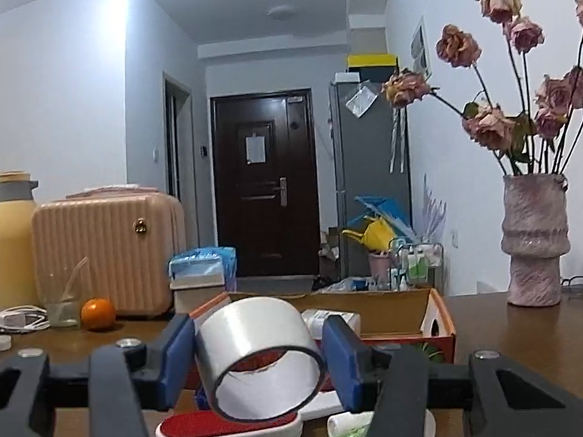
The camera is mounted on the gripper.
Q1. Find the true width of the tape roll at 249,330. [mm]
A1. about 35 mm

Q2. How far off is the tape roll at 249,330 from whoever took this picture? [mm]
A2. about 132 mm

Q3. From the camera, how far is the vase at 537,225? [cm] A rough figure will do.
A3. about 68 cm

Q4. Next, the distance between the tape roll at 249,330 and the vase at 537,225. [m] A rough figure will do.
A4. about 0.73 m

